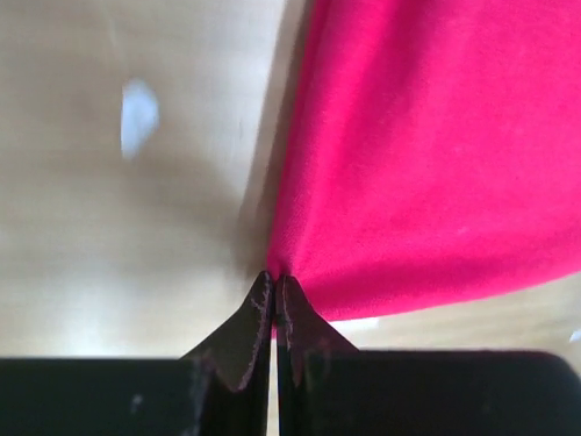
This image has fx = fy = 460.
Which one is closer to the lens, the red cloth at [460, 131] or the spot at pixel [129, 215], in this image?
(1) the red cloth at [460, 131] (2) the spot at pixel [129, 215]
2
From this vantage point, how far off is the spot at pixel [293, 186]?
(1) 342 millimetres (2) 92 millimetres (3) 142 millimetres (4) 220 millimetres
3
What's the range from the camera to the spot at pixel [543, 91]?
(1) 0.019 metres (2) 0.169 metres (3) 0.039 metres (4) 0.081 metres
2
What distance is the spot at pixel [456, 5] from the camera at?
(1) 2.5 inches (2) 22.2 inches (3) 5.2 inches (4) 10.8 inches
3
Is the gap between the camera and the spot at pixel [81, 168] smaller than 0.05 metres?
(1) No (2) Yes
1
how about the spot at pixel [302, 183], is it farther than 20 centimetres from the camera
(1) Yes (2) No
2
